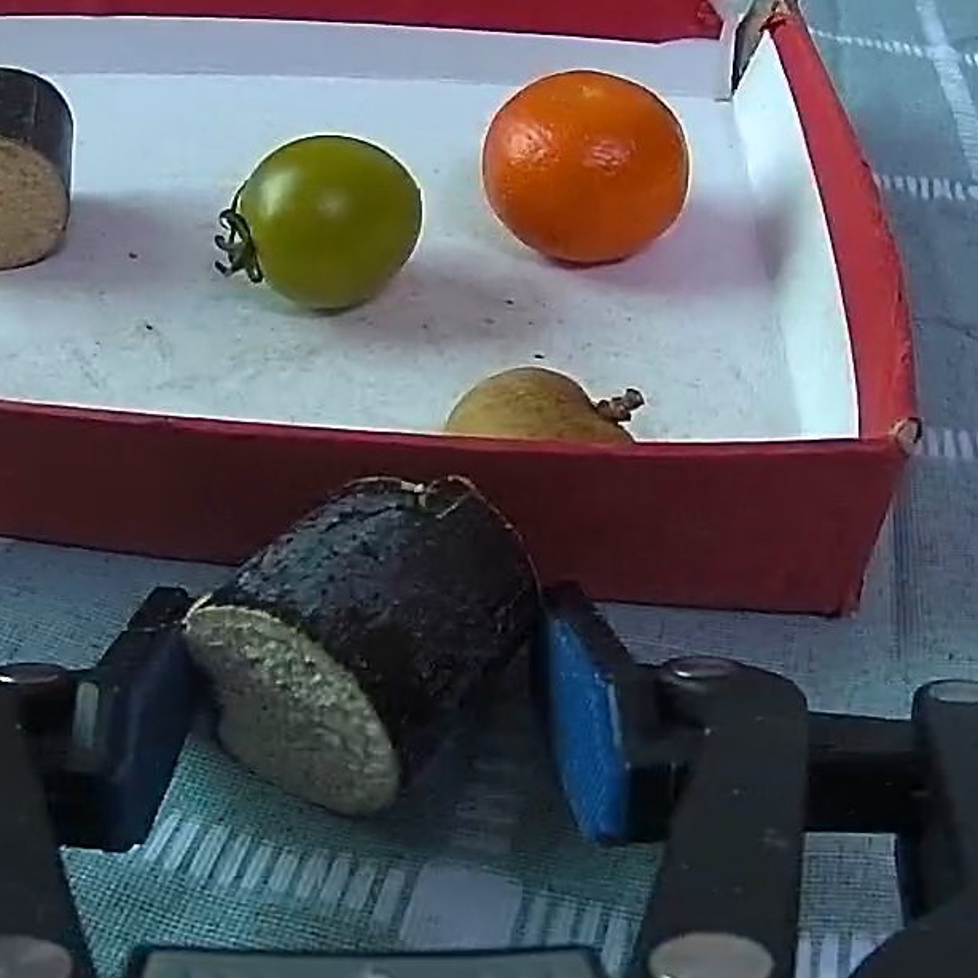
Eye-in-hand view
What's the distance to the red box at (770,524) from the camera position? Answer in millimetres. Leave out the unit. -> 158
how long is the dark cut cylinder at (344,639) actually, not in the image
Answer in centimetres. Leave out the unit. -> 4.3
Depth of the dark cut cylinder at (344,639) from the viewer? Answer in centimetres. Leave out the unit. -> 12.0
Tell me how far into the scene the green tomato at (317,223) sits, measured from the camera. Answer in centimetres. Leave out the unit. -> 22.3
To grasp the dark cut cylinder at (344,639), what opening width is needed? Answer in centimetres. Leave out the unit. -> 2.8
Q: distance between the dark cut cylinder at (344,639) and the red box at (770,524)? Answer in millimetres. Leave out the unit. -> 70
